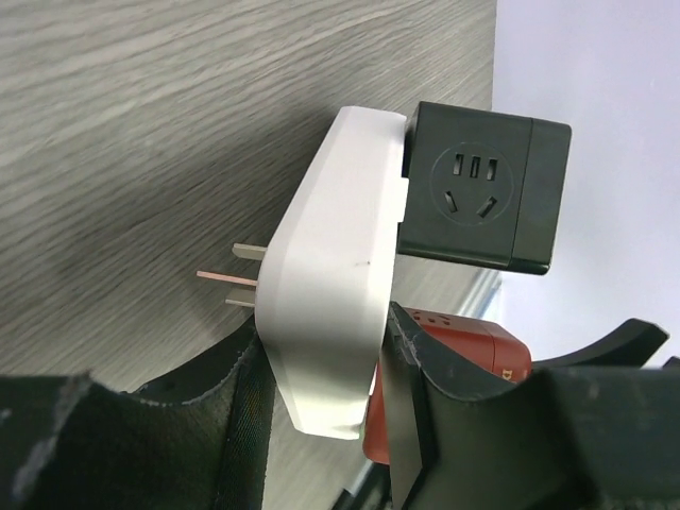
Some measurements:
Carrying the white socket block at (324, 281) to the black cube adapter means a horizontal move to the right in the frame.
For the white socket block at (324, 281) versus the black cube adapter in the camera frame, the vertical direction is down.
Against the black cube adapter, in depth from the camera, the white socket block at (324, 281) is closer.
